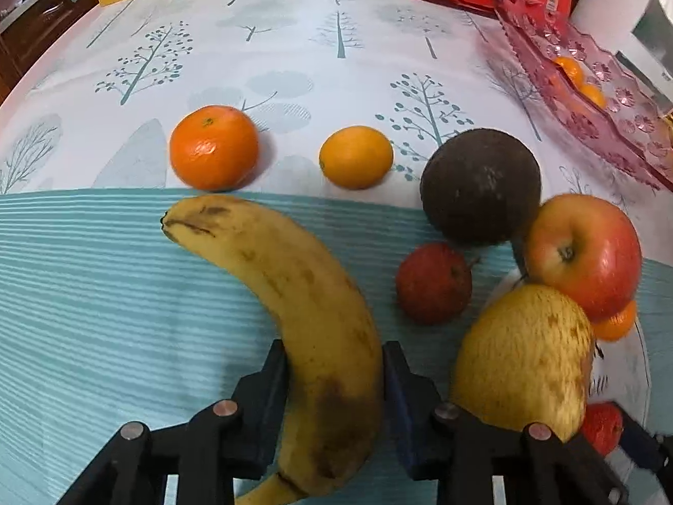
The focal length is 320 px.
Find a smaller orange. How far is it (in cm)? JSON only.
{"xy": [357, 155], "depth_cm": 13.8}
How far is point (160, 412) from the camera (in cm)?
11.4
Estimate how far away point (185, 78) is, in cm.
18.0
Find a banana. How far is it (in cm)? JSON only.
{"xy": [320, 311], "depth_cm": 10.2}
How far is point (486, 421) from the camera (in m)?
0.090
